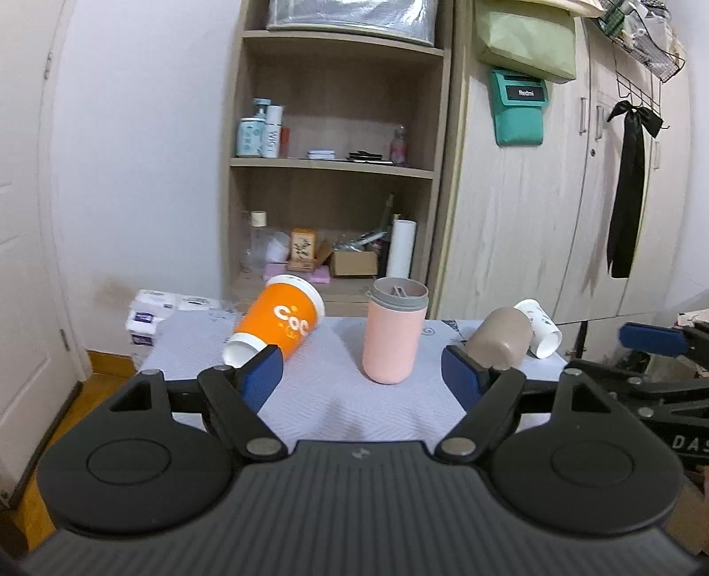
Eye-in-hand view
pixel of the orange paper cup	column 279, row 321
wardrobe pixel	column 554, row 200
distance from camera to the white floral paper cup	44.0 cm.
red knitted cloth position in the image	Red knitted cloth not found.
